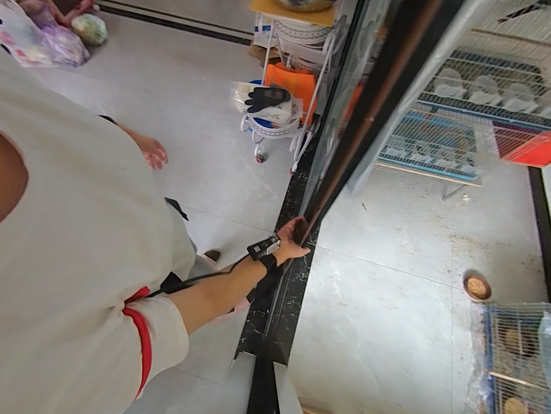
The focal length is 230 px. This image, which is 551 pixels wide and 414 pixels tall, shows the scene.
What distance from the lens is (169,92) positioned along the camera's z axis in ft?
6.56

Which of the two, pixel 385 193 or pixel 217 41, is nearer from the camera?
pixel 385 193

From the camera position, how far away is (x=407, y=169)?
137.6 centimetres

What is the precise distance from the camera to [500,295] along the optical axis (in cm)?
133.0

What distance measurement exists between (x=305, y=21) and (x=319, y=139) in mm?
841

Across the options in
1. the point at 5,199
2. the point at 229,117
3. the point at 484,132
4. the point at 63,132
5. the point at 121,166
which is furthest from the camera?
the point at 229,117

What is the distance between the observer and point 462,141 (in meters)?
1.13

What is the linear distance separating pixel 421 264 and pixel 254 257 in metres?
1.32

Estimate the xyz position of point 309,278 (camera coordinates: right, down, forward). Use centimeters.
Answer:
(19.7, 40.9, 134.5)

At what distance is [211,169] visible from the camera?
1.56m

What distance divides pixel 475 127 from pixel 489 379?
1.23 meters

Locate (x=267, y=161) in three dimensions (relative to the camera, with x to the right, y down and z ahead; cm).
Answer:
(-5.4, -31.2, 161.8)

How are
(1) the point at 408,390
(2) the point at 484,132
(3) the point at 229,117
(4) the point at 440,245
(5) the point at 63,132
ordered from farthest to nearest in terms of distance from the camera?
(3) the point at 229,117 > (4) the point at 440,245 > (1) the point at 408,390 > (2) the point at 484,132 > (5) the point at 63,132

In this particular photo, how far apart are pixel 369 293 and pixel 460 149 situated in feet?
2.89

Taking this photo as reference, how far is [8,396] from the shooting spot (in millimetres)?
127

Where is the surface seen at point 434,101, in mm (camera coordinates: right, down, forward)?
(662, -438, 971)

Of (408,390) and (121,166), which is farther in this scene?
(408,390)

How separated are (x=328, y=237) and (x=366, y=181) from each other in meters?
0.42

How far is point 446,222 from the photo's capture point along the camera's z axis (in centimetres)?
151.3

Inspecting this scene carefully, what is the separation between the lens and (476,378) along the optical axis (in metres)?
1.18

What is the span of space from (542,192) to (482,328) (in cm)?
103.0

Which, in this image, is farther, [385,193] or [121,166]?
[385,193]

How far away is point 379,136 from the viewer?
3.510 feet
